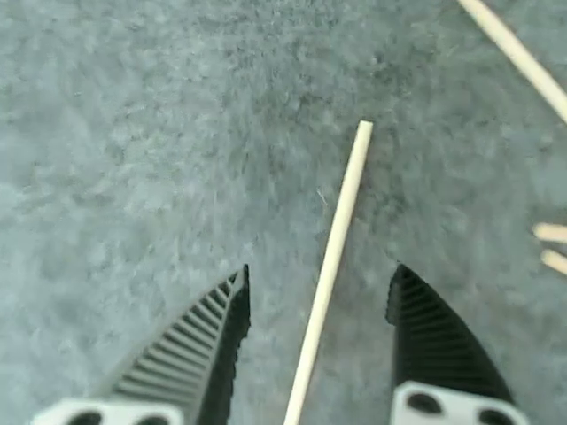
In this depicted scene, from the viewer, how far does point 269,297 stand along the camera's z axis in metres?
0.160

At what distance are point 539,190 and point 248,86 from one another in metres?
0.117

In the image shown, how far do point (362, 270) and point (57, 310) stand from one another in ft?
0.402

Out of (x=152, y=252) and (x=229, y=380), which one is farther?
(x=152, y=252)

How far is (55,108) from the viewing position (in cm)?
14.7

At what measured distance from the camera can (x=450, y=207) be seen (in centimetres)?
15.3

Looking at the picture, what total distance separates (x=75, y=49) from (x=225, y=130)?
60 millimetres

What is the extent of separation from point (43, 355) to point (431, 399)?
15.5cm

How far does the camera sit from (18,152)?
0.149 meters

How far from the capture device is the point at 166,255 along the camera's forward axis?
0.156m

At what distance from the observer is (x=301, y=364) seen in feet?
0.535

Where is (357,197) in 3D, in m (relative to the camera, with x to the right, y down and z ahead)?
(0.029, -0.006, 0.153)

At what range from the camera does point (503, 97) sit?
14.7cm

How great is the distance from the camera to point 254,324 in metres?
0.162

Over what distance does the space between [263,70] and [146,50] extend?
4.2 centimetres

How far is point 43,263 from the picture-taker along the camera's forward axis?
156mm

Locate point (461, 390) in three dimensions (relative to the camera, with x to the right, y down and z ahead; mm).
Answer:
(35, 35, 79)

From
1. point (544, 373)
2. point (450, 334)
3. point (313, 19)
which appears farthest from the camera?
point (544, 373)

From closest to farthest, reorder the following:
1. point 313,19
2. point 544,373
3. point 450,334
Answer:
point 450,334 → point 313,19 → point 544,373

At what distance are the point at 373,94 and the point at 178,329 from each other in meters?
0.105

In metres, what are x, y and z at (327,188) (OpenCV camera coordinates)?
(0.017, -0.010, 0.152)

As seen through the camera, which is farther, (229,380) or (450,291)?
(450,291)

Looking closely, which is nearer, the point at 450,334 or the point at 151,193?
the point at 450,334
